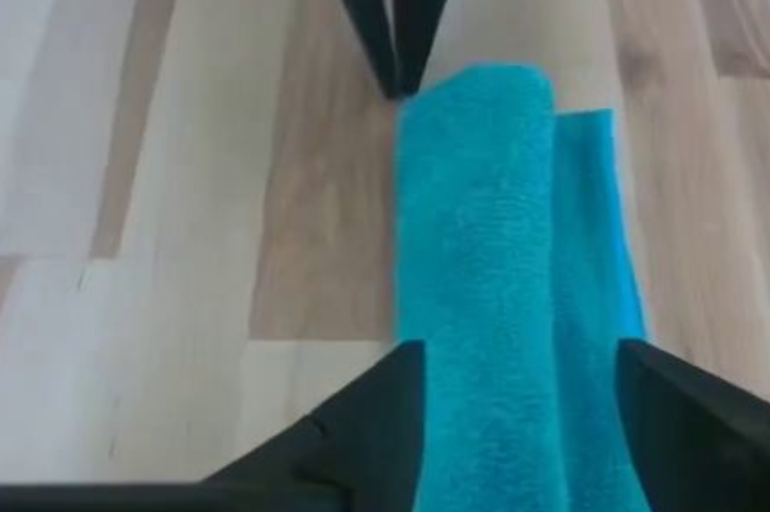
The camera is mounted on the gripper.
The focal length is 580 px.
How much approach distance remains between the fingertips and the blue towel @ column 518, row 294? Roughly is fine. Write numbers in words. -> Fifty millimetres
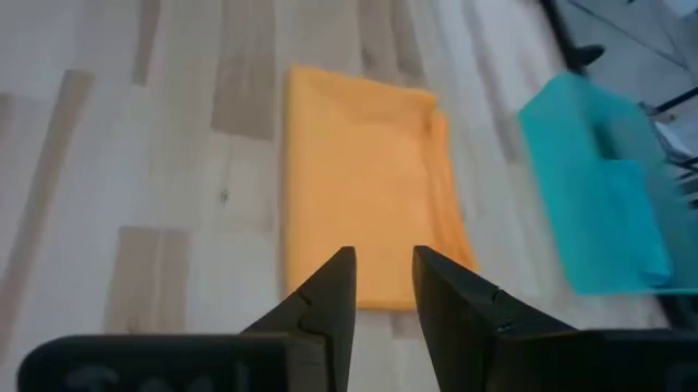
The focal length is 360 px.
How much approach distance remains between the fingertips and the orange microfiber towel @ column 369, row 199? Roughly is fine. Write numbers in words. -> One hundred seventy-two millimetres
